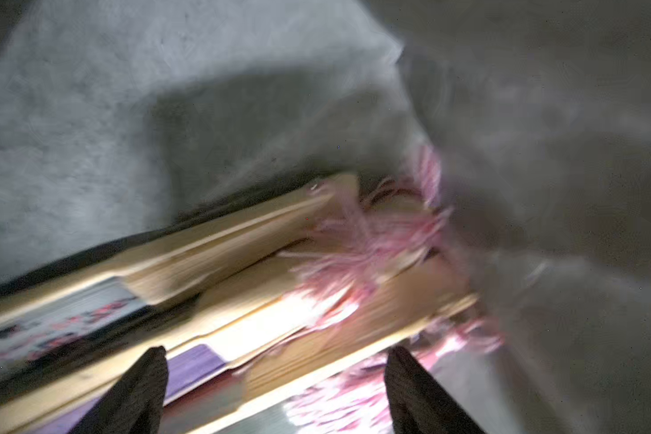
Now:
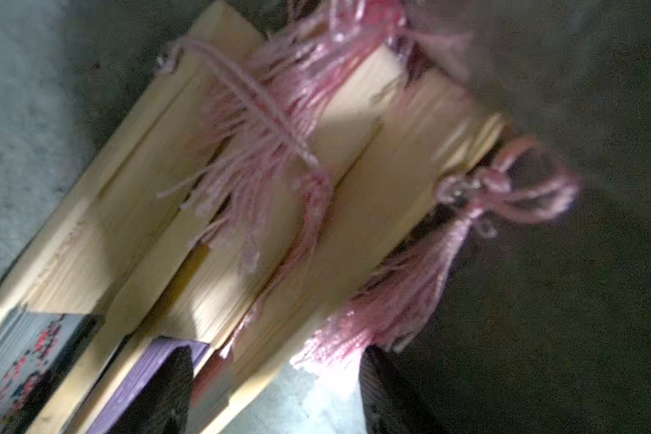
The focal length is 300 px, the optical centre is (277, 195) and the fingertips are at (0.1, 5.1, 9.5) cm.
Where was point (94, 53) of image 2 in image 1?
[278, 153]
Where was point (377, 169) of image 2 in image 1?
[398, 293]
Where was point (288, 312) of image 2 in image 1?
[303, 361]
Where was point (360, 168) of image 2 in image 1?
[387, 289]
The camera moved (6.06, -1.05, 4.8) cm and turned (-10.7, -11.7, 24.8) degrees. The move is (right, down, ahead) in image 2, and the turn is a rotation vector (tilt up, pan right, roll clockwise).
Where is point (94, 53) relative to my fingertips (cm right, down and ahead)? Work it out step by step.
Same point in image 1: (278, 153)
Lens distortion: small
Corrected for the turn = (278, 153) rotated by (10.7, 11.7, -24.8) degrees = (308, 84)
Parallax in x = 308 − 94 = 214 px
Pixels from centre = 308 − 277 = 31 px
Depth = (focal length × move right − pixels from centre × move ahead) / parallax = (300 × 6.06 − 31 × 4.8) / 214 = (1818 − 148.8) / 214 = 1669.2 / 214 = 7.8 cm
Right of the camera ≈ -4.8 cm
Down from the camera ≈ -3.5 cm
From the fingertips = (right, down, depth) − fingertips = (-4.8, -3.5, 7.8) − (0.1, 5.1, 9.5) = (-4.9, -8.6, -1.7) cm
Between the fingers? no
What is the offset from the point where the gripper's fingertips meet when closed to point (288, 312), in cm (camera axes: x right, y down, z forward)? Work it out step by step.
Same point in image 1: (303, 361)
Lens distortion: small
Corrected for the turn = (303, 361) rotated by (10.7, 11.7, -24.8) degrees = (416, 265)
Parallax in x = 416 − 288 = 128 px
Pixels from centre = 416 − 277 = 139 px
Depth = (focal length × move right − pixels from centre × move ahead) / parallax = (300 × 6.06 − 139 × 4.8) / 128 = (1818 − 667.2) / 128 = 1150.8 / 128 = 9.0 cm
Right of the camera ≈ 0.3 cm
Down from the camera ≈ 3.3 cm
From the fingertips = (right, down, depth) − fingertips = (0.3, 3.3, 9.0) − (0.1, 5.1, 9.5) = (0.2, -1.8, -0.5) cm
Between the fingers? no
